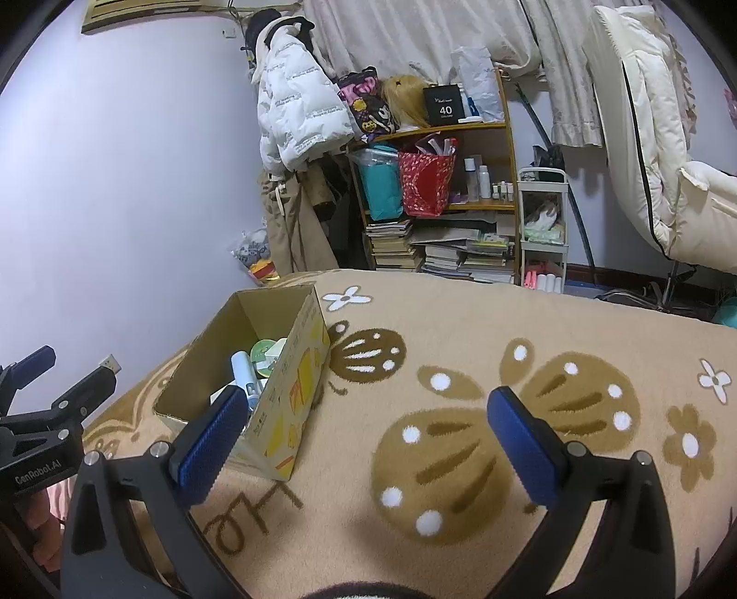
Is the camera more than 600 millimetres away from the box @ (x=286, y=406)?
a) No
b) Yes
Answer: a
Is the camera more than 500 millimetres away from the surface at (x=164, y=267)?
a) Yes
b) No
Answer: a
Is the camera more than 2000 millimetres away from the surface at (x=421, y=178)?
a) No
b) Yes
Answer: a
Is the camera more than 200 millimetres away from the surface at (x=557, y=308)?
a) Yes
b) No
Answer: a
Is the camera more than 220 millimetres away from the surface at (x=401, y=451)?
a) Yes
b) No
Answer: a
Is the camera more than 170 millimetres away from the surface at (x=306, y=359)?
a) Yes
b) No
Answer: a
